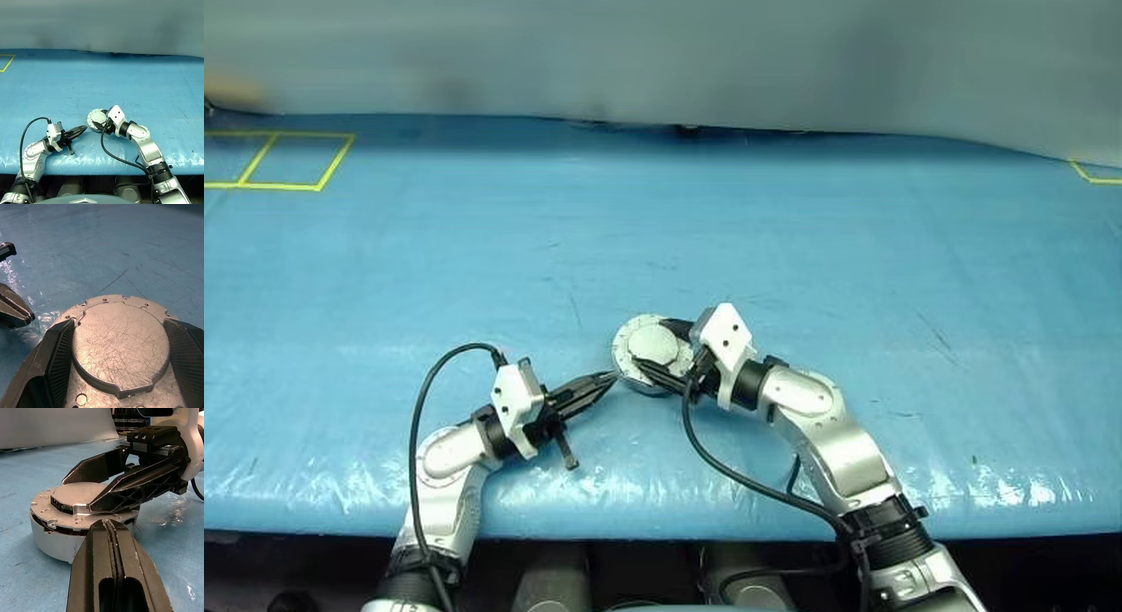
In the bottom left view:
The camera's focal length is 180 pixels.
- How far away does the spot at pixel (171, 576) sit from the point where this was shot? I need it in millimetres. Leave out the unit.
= 139
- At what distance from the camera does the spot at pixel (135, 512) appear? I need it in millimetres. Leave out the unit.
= 142
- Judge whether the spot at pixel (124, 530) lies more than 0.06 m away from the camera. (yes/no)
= yes
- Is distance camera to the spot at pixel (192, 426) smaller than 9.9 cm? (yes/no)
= no
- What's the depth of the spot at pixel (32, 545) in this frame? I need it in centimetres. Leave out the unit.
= 15.9
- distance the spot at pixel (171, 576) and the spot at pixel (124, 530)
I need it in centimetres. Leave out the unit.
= 8.4
